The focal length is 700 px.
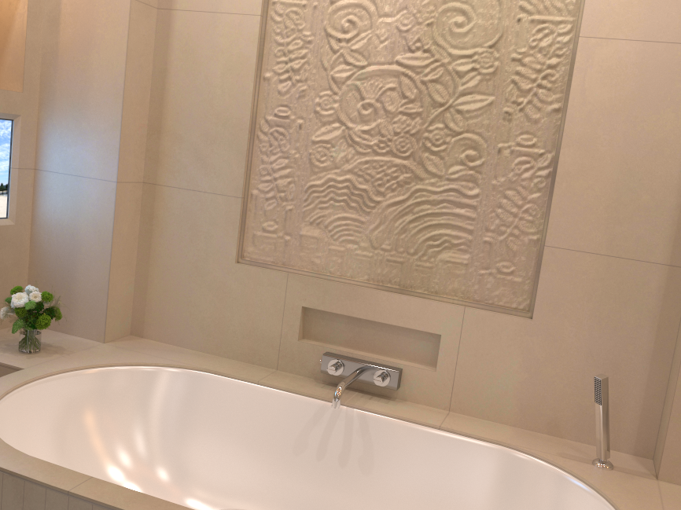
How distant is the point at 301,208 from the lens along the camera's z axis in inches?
97.4

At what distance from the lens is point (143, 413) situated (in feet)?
7.95

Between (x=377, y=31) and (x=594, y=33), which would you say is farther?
(x=377, y=31)

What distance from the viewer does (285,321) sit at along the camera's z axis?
8.23 ft

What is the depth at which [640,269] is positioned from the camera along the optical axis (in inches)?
81.8

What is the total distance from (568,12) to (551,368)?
1.11 metres

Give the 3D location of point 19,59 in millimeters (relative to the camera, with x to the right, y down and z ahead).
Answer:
(-1150, -702, 2528)

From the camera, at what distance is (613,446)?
215cm

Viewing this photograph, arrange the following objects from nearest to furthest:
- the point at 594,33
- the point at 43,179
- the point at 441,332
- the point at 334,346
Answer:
1. the point at 594,33
2. the point at 441,332
3. the point at 334,346
4. the point at 43,179

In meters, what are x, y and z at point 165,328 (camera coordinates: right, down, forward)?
(-0.67, 0.28, 2.69)

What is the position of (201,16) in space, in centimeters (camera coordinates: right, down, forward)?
(-50, -86, 251)

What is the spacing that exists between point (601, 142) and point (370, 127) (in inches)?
29.3

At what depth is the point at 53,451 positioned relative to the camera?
222 cm

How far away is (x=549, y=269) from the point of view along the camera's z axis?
217cm

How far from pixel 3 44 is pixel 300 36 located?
1.08 m

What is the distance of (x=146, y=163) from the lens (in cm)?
265

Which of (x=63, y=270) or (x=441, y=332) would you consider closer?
(x=441, y=332)

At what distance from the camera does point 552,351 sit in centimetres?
219

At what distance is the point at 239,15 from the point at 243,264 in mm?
883

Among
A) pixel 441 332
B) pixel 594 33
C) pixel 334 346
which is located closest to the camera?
pixel 594 33

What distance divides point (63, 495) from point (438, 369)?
1222mm

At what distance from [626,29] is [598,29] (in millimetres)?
79
